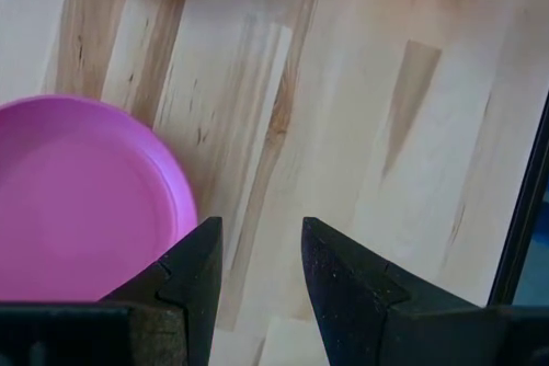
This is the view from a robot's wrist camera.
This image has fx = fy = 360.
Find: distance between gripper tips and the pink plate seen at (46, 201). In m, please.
0.223 m
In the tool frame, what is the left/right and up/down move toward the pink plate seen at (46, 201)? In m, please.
left by 0.155 m, down by 0.058 m
